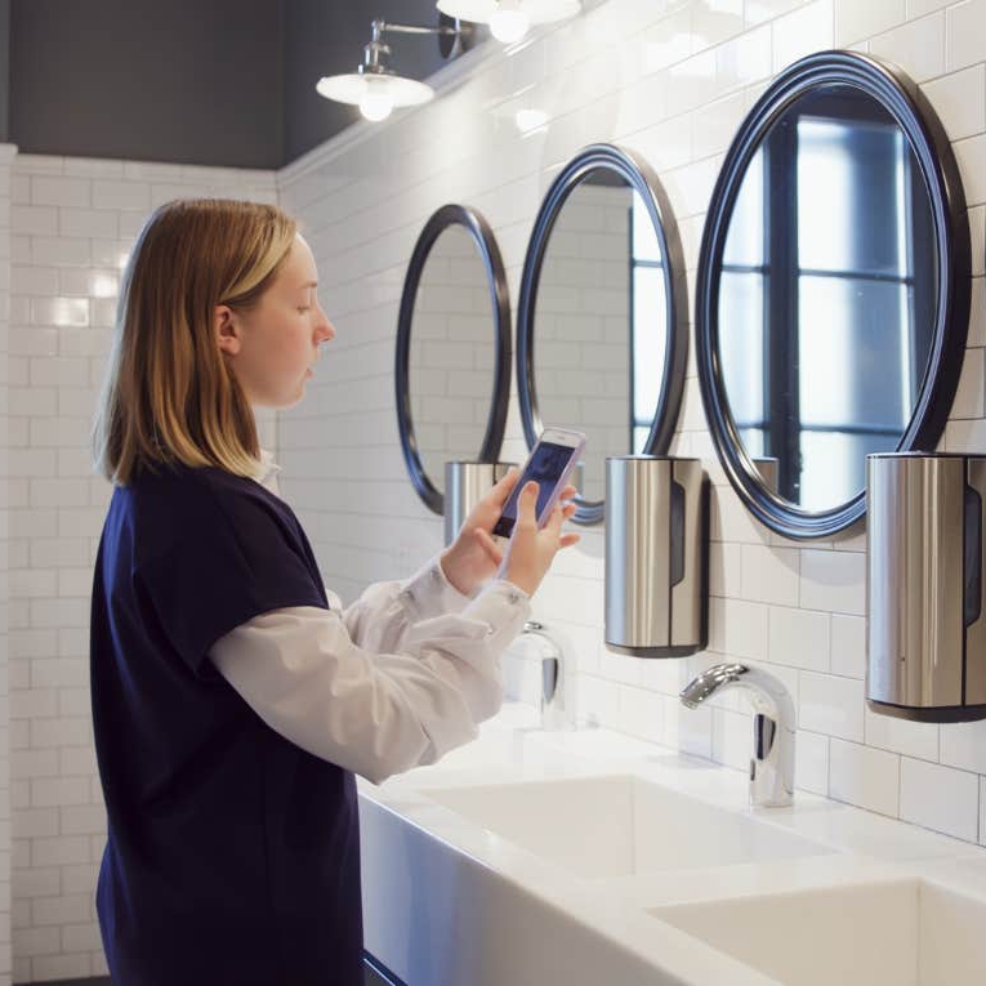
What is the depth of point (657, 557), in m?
2.377
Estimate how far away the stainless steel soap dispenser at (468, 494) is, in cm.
300.0
